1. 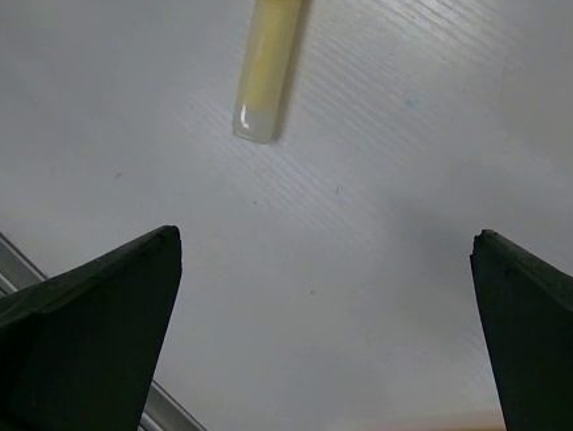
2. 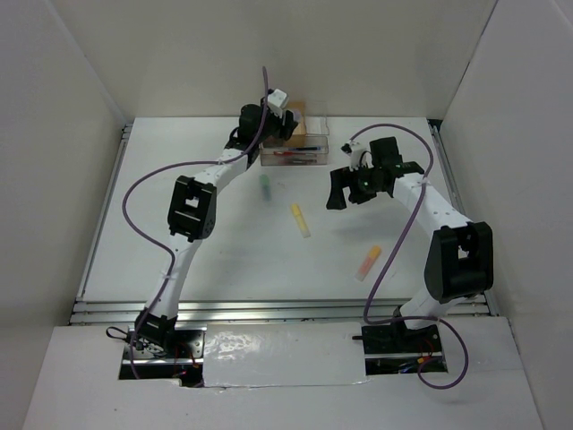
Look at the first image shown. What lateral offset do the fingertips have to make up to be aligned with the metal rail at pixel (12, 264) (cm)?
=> 24.4 to the left
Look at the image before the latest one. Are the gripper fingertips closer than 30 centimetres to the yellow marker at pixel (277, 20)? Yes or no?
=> Yes.
